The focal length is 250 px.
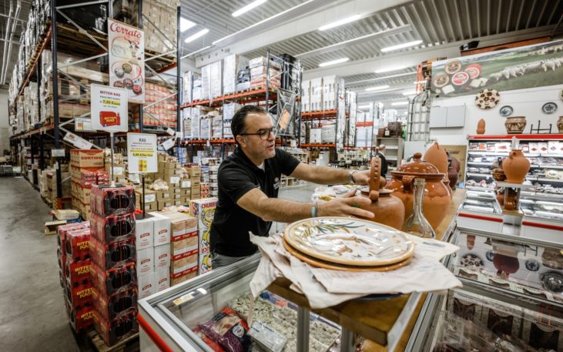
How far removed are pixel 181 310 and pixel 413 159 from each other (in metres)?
1.22

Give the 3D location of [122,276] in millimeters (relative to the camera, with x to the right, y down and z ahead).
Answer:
(-1292, 815, 2041)

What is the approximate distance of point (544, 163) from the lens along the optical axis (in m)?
5.20

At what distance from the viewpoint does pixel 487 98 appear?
19.7ft

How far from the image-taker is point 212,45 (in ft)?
33.9

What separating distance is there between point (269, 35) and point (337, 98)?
452 cm

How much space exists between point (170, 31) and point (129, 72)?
1.44m

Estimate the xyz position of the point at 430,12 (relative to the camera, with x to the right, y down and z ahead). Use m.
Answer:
(4.48, -4.91, 7.61)

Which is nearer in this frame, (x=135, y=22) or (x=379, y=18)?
(x=135, y=22)

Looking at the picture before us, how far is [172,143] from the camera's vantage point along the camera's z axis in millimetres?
4351

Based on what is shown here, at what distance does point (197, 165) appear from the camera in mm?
5797

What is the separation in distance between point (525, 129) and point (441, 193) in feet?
22.1

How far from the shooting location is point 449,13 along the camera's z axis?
763 cm

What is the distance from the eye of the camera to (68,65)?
166 inches

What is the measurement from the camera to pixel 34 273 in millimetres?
3193

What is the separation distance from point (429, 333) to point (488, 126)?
6965 millimetres

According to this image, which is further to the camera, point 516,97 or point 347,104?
point 347,104

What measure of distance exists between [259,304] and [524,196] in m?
5.20

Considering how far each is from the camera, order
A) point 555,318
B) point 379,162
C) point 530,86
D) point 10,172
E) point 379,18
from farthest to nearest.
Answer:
point 10,172, point 379,18, point 530,86, point 555,318, point 379,162

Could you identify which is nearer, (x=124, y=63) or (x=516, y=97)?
(x=124, y=63)

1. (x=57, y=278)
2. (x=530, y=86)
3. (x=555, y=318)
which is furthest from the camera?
(x=530, y=86)

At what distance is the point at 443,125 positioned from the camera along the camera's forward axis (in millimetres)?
6428

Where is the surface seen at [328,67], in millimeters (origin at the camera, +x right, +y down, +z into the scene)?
(2414, -5604, 13010)
